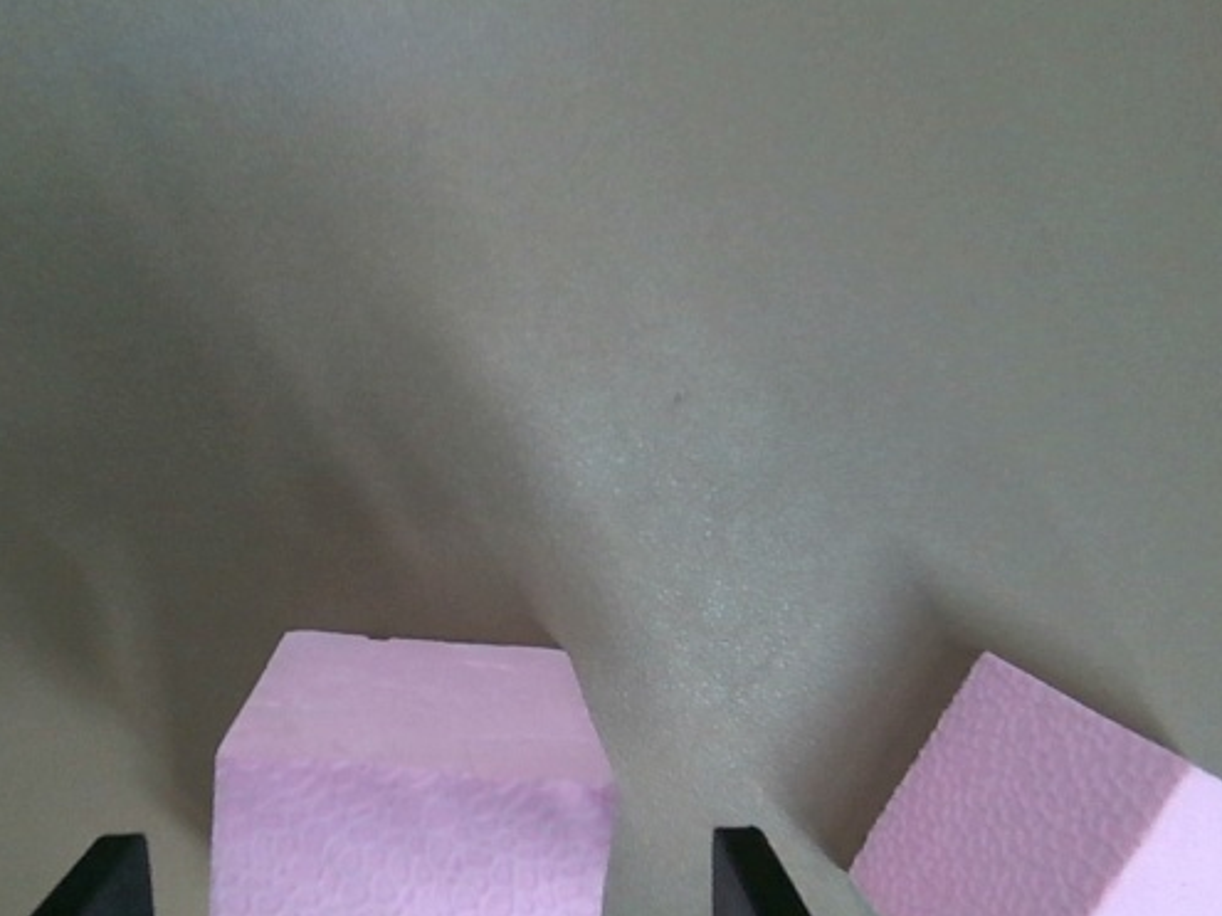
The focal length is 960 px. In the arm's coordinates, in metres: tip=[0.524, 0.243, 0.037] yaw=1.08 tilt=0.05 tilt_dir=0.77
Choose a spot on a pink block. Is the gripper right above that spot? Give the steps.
Pink block: pixel (411, 825)
Where the gripper would land: (434, 843)
Error right in the image ≈ -0.003 m
Error up in the image ≈ 0.014 m
Image right, in the arm's axes = (cos(yaw), sin(yaw)) = (cos(1.08), sin(1.08)) = (0.471, 0.882)
Image up, in the arm's axes = (-sin(yaw), cos(yaw)) = (-0.882, 0.471)
Move = error right × image right + error up × image up = -0.003 × (0.471, 0.882) + 0.014 × (-0.882, 0.471) = (-0.014, 0.004) m
Target = tip + move = (0.524, 0.243) + (-0.014, 0.004) = (0.510, 0.247) m
Length of the move = √((-0.014)² + 0.004²) = 0.015 m
Lined up (within 0.02 m)? 0.015 < 0.02, so yes
